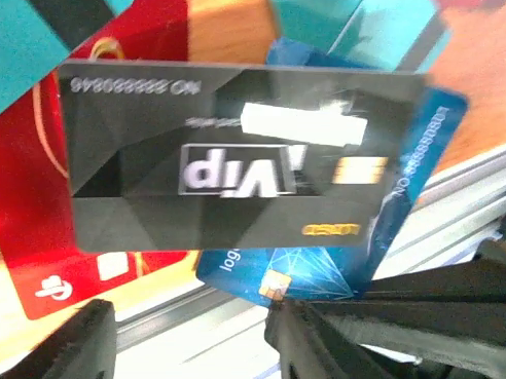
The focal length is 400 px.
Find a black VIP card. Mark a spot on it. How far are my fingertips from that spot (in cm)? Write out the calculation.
Where the fingertips would meet: pixel (197, 321), depth: about 9.5 cm
Black VIP card: pixel (192, 156), depth: about 9.3 cm
Forward = object depth - fingertip depth = 9.3 - 9.5 = -0.2 cm
Right of the fingertips: about -0.1 cm
Down from the fingertips: about -3.9 cm
Straight-line distance = sqrt(forward^2 + right^2 + down^2) = sqrt((-0.2)^2 + (-0.1)^2 + (-3.9)^2) = 3.9 cm
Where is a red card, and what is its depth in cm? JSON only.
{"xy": [16, 156], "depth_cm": 8.9}
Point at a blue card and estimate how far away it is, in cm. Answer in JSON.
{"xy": [261, 276], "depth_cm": 13.3}
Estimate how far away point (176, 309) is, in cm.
15.4
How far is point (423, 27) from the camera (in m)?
0.137
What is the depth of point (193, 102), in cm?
8.7
